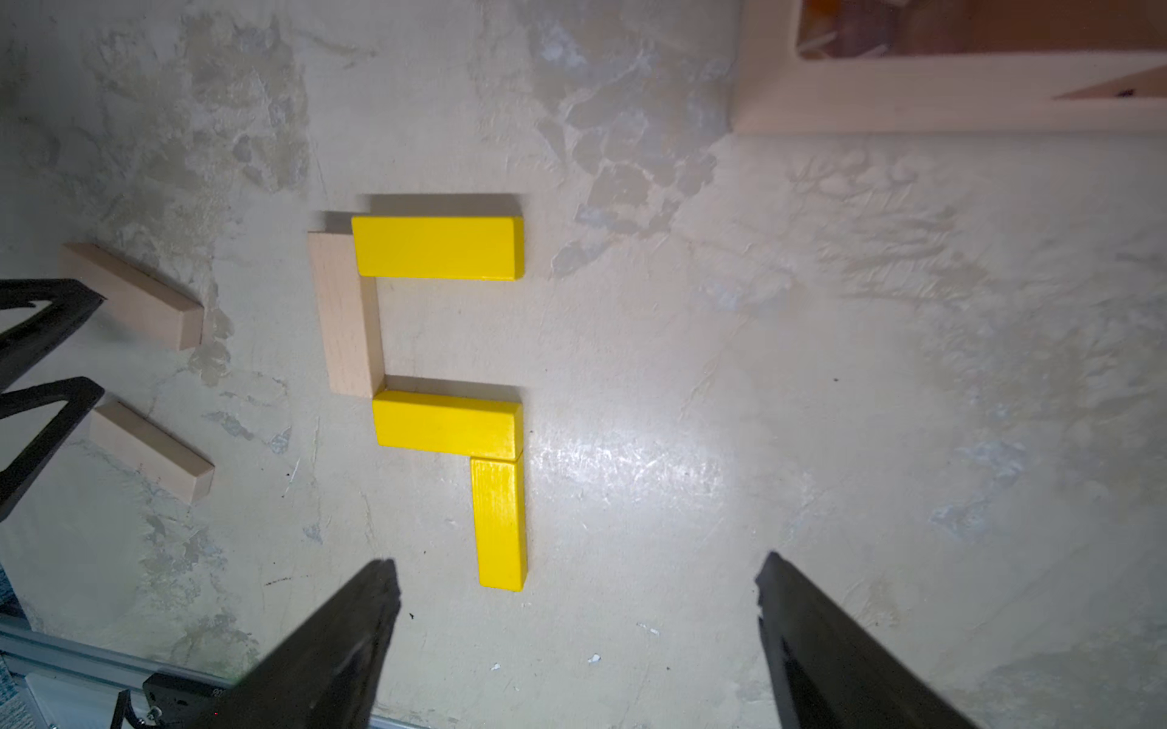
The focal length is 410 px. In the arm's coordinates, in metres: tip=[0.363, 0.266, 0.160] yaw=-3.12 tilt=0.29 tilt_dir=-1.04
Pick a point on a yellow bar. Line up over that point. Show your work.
Yellow bar: at (403, 246)
Going straight down, the gripper lands at: (617, 400)
Offset right in the image ≈ -0.115 m
Offset up in the image ≈ 0.081 m
Image right, in the arm's axes = (cos(yaw), sin(yaw)) = (cos(-3.12), sin(-3.12)) = (-1.000, -0.022)
Image up, in the arm's axes = (-sin(yaw), cos(yaw)) = (0.022, -1.000)
Move = offset right × image right + offset up × image up = -0.115 × (-1.000, -0.022) + 0.081 × (0.022, -1.000) = (0.117, -0.078) m
New position = tip + move = (0.363, 0.266) + (0.117, -0.078) = (0.480, 0.188) m
Length of the move = √(0.117² + (-0.078)²) = 0.141 m
Lined up before moving (within 0.02 m)? 0.141 ≥ 0.02, so no
